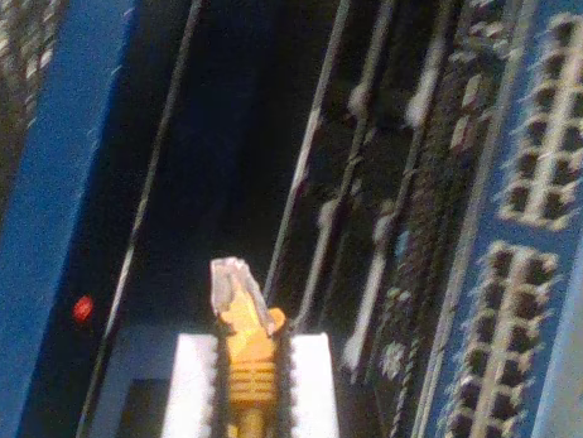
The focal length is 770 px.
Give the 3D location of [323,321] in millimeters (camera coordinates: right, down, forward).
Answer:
(14, 46, 349)

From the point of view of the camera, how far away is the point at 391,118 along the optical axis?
342mm

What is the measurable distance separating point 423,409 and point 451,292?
5.2cm

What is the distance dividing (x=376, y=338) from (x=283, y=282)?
4.9cm

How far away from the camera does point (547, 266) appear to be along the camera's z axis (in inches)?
12.76

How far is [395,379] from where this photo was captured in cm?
33.8

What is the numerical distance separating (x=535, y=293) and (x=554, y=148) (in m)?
0.060

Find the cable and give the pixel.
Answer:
(249, 372)

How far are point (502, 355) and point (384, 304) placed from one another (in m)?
0.053

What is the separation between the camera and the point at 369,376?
34.2 centimetres

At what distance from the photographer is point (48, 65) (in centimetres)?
34.5

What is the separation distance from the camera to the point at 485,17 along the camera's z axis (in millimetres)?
327

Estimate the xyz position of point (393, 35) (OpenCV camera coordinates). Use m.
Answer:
(0.045, -0.081, 0.340)

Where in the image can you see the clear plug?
(229, 283)

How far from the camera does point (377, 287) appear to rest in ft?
1.123

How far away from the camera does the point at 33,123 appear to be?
1.140ft
